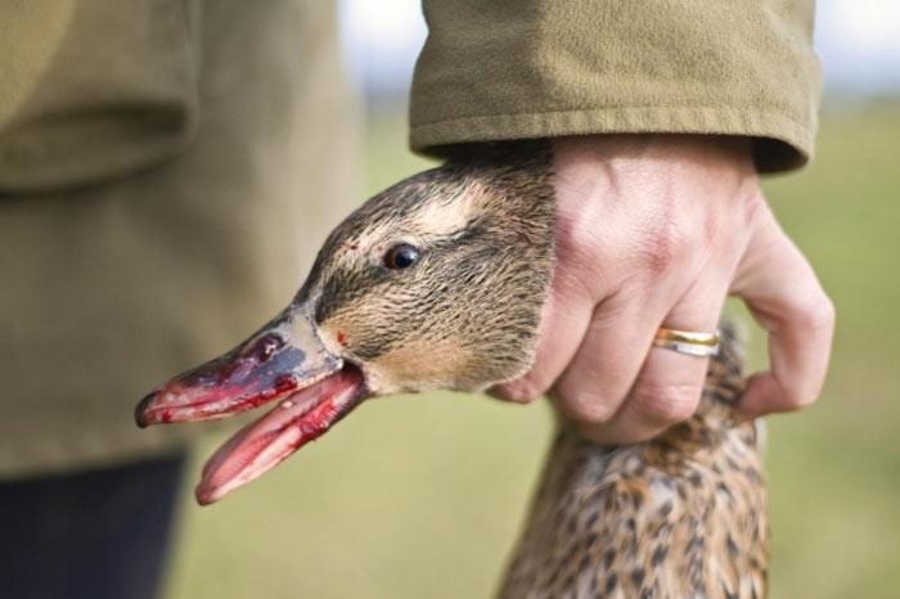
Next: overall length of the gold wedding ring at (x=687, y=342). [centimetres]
2.0 centimetres.
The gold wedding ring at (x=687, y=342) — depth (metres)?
0.609 metres.
